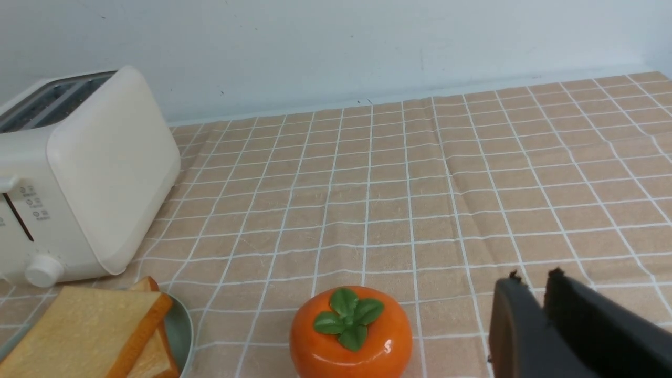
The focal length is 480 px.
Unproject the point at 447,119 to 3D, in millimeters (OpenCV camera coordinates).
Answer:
(150, -116, 706)

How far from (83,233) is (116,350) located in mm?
141

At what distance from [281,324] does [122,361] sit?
126 millimetres

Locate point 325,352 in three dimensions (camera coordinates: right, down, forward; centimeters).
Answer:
(-1.4, 10.4, 32.0)

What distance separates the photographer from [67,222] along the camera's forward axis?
0.440 metres

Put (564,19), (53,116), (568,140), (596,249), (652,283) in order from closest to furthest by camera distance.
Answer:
(652,283), (596,249), (53,116), (568,140), (564,19)

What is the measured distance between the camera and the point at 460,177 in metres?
0.567

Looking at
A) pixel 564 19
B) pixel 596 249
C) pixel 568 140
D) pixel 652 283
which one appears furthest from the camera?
pixel 564 19

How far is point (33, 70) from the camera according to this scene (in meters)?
0.829

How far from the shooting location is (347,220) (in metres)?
0.529

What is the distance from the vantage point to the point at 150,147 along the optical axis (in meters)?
0.569

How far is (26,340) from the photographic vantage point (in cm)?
39.6

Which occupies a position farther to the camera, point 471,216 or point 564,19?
point 564,19

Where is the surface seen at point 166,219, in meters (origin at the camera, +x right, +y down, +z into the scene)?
(-0.222, 0.027, 0.590)

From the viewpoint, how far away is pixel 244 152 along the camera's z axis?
713 mm

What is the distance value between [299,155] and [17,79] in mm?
558

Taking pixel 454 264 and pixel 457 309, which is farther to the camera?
pixel 454 264

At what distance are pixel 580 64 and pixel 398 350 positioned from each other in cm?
65.6

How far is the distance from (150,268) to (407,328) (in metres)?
0.304

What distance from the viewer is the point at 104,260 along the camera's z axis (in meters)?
0.467

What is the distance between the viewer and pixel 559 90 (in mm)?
729

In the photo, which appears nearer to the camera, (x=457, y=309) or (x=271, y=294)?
(x=457, y=309)

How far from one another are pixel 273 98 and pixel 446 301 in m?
0.551
